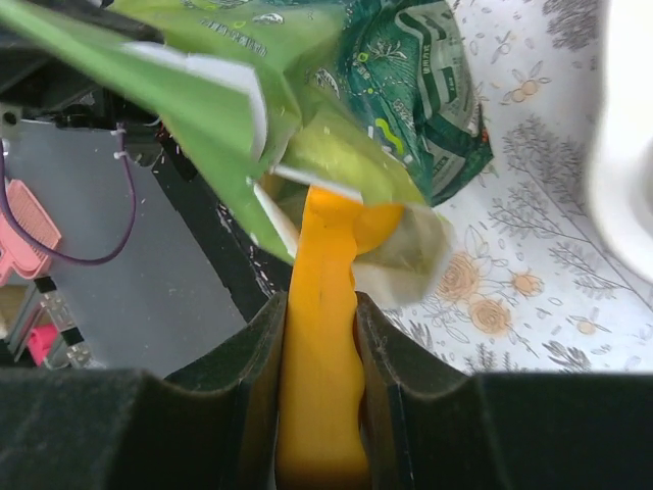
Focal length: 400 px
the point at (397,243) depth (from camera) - 177 millimeters.
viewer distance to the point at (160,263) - 529 millimeters.
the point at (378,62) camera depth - 215 millimeters.
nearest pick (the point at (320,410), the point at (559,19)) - The point at (320,410).
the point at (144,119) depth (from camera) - 442 millimeters.
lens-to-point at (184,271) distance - 505 millimeters.
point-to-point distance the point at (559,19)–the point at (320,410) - 284 millimeters.
